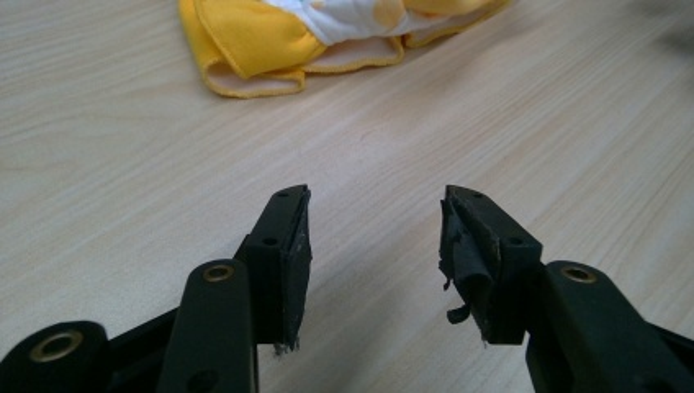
Does the camera see the point at (x=585, y=213) at a greater distance than the point at (x=69, y=275)? Yes or no? yes
How far from the camera would you say the point at (x=635, y=185) is? [cm] Answer in a sentence. It's about 15.9 cm away.
Quick one: depth of the point at (x=437, y=326)? [cm] Tell me briefly. Maybe 11.8 cm.
Let me know the depth of the point at (x=411, y=321). [cm] Tell me briefly. 11.8 cm.
What distance separates the point at (x=398, y=284) from the camera? [cm] Tell me briefly. Around 12.4 cm.
depth from camera for the point at (x=184, y=272)
[cm] Tell me briefly. 11.9 cm from the camera.
The point at (x=398, y=284) and the point at (x=585, y=213): distance? [cm] Tell me briefly. Looks like 8.9 cm.
